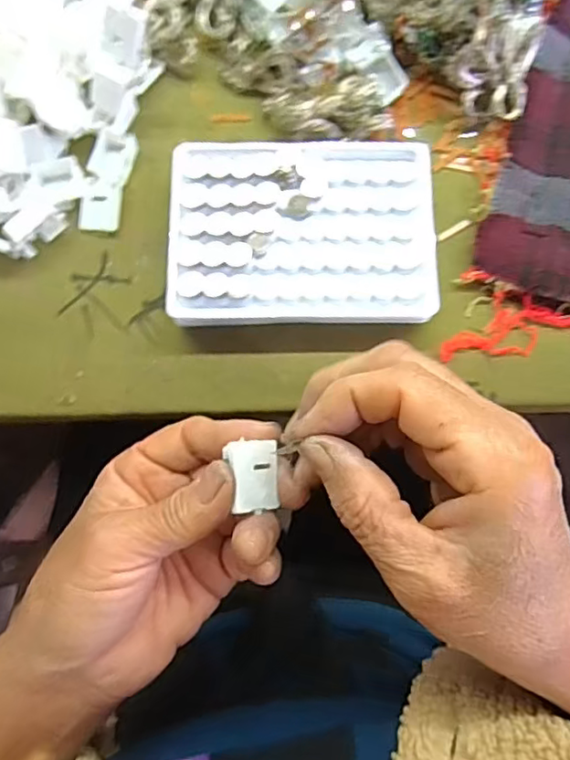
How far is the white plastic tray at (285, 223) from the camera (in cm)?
30.3
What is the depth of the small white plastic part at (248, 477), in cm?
23.1
